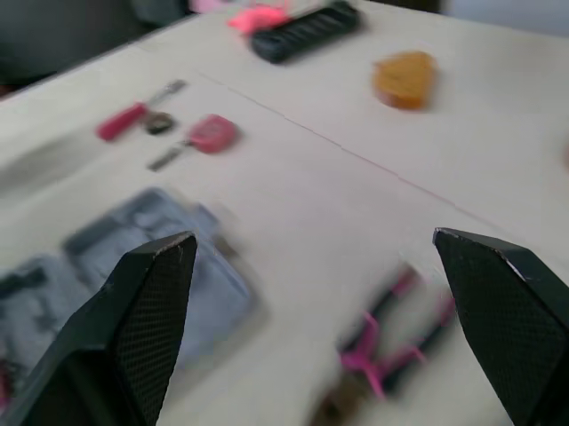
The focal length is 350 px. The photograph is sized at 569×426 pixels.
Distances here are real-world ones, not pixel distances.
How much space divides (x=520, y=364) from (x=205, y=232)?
11.40 inches

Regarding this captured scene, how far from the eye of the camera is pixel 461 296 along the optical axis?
0.089m

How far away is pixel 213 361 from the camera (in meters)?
0.261

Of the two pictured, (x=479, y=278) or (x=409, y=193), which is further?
(x=409, y=193)

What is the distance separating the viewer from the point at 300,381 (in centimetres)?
23.9

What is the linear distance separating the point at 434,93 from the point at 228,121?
0.268 m

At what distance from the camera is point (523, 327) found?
0.066 metres

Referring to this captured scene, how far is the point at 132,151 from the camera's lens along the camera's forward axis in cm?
46.6

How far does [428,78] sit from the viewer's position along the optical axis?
456 mm

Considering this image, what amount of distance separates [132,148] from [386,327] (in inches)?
15.58

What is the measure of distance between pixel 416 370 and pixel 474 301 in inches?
6.87

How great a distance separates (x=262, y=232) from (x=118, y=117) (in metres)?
0.335

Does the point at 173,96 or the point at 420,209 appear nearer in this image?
the point at 420,209

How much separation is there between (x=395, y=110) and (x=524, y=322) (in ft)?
1.331

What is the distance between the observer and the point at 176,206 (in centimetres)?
35.6

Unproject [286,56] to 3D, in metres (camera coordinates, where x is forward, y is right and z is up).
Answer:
(0.569, -0.002, 0.255)

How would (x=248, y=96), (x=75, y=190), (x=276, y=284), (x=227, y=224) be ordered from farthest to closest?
(x=248, y=96) > (x=75, y=190) > (x=227, y=224) > (x=276, y=284)

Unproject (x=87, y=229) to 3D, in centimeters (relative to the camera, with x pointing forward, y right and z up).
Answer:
(36.9, -21.4, -1.9)

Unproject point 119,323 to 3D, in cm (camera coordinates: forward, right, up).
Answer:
(5.9, -2.9, -1.9)

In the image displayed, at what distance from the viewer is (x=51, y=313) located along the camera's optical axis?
0.304 m

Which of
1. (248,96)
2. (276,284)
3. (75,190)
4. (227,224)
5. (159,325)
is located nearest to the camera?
(159,325)

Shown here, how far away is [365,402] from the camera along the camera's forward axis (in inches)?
8.77

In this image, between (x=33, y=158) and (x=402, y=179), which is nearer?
(x=402, y=179)
